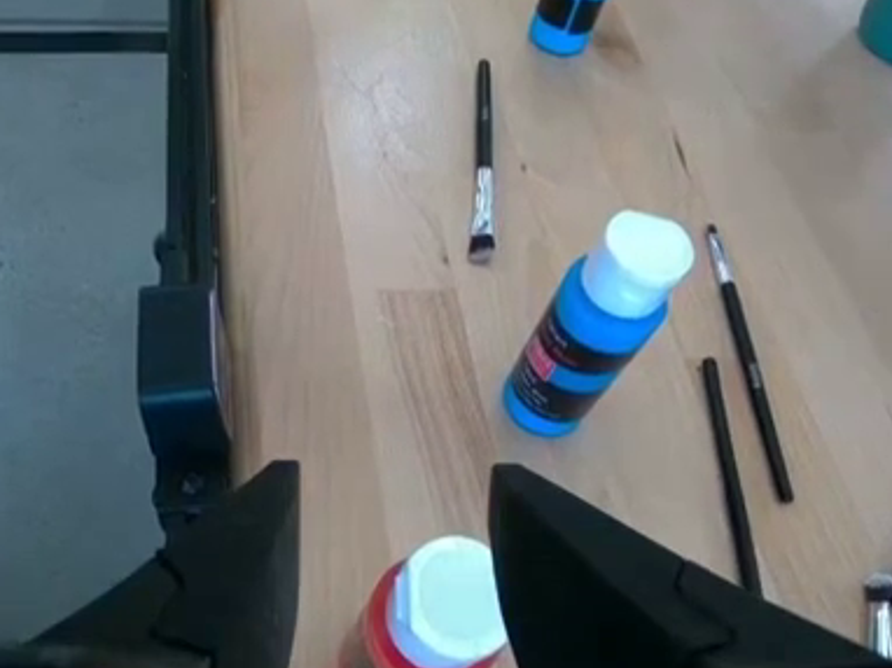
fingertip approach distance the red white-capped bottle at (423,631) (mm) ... 34
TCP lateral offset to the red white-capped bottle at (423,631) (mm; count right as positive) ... 8
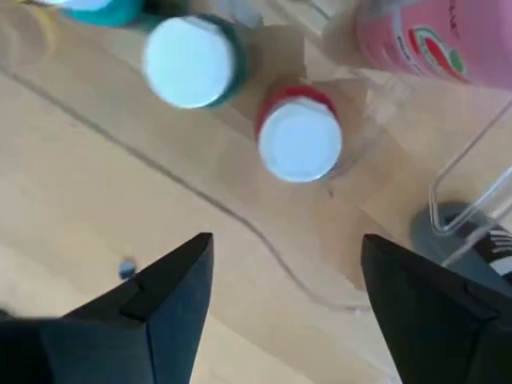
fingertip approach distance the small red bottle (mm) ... 15
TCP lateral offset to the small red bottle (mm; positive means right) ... 3
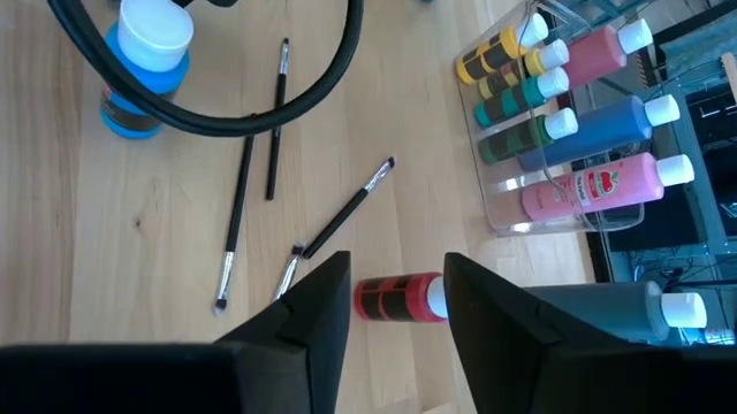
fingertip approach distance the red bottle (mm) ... 123
